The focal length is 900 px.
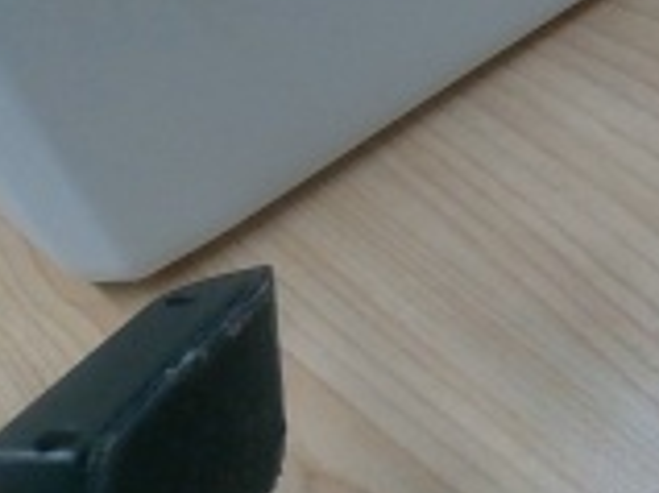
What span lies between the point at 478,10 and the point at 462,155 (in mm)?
30

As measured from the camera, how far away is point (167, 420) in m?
0.076

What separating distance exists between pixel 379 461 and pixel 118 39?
7.4 centimetres

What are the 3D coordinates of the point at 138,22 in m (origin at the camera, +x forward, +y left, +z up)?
(0.144, 0.027, 0.033)

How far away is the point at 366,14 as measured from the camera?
167 mm

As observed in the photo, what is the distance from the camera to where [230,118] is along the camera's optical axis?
0.162 m

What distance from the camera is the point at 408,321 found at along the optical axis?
0.156 metres

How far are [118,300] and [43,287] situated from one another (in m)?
0.016

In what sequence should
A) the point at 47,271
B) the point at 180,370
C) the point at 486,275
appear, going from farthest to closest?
the point at 47,271 > the point at 486,275 > the point at 180,370

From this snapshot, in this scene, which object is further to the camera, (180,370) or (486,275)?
(486,275)

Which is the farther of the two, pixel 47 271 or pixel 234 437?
pixel 47 271

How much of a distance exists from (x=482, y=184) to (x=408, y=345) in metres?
0.040

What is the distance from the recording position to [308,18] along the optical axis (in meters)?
0.160

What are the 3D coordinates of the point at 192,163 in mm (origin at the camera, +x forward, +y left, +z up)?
(163, 22, 14)

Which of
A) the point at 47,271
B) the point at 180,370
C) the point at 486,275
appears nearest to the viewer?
the point at 180,370

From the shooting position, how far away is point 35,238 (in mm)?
167

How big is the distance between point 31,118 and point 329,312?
0.055 meters

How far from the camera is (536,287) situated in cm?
15.3

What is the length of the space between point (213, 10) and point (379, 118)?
4.4cm

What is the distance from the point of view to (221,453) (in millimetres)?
86

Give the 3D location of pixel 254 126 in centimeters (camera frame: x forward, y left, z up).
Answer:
(16.6, 1.2, 2.1)

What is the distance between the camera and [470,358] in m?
0.147
